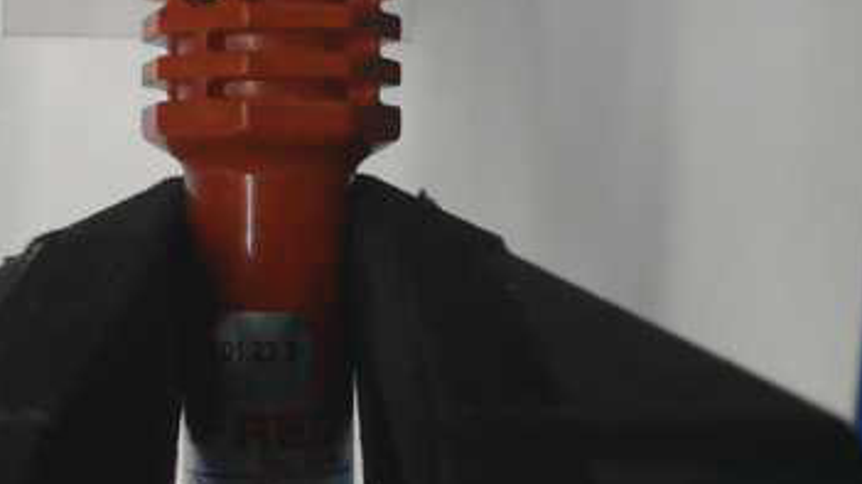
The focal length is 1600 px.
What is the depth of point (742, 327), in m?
0.26
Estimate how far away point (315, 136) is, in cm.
14.5
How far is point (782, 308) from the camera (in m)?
0.26
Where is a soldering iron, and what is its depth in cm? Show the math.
Pixel: (266, 195)
Edge pixels: (145, 123), (398, 127)
Size in pixels = √((398 - 145)² + (127 - 123)²) = 253 px
Actual size ≈ 2.4 cm
Distance = focal length · actual size / size in pixels = 1600 · 2.4 / 253 = 15.2 cm
